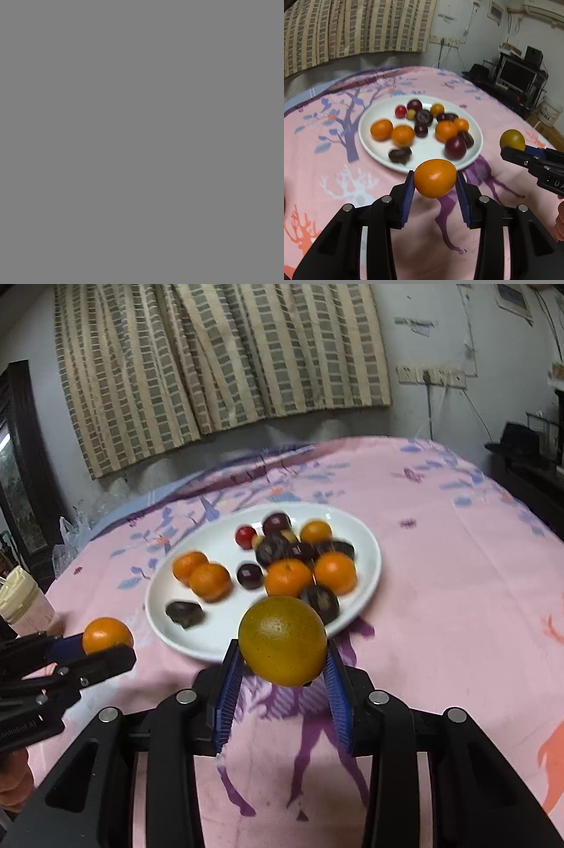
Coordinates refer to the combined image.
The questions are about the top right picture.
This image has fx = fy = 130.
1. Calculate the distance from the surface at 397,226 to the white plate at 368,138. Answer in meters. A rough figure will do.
0.20 m
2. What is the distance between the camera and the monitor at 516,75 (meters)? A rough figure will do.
1.08 m, roughly.
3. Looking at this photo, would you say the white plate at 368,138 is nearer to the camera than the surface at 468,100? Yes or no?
Yes.
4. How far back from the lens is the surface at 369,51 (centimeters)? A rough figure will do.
I'd say 73 cm.
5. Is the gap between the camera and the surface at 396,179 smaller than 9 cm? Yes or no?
No.
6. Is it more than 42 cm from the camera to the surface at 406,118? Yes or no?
No.
